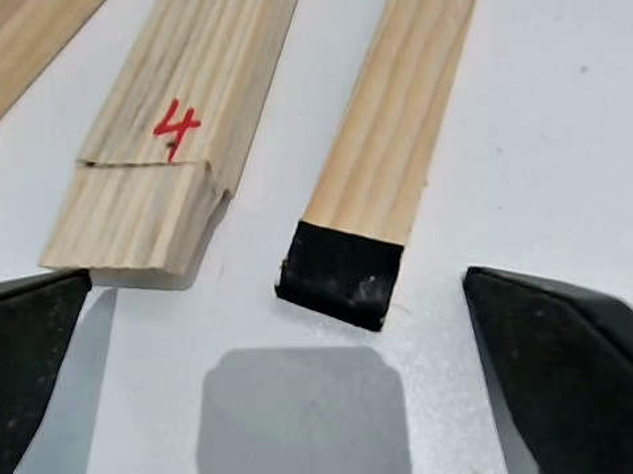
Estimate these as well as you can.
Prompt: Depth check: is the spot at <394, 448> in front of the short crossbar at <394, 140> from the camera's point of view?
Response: yes

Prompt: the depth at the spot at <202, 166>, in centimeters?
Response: around 11 centimeters

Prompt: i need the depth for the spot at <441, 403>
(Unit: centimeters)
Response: around 9 centimeters

